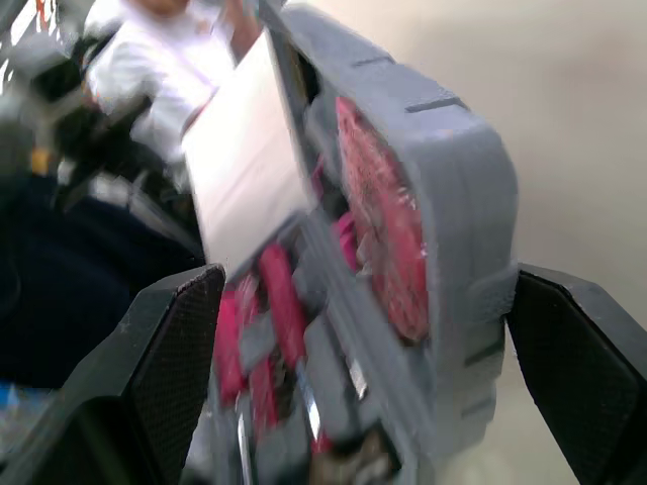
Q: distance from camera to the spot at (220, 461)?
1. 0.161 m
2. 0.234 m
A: 2. 0.234 m
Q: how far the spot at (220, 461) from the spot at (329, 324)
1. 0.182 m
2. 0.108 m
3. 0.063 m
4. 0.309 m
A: 2. 0.108 m
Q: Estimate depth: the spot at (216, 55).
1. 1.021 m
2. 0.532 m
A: 1. 1.021 m
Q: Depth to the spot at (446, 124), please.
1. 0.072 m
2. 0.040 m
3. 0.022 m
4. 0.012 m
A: 1. 0.072 m
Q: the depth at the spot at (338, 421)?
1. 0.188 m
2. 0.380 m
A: 1. 0.188 m
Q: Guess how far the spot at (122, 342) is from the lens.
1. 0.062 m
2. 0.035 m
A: 1. 0.062 m
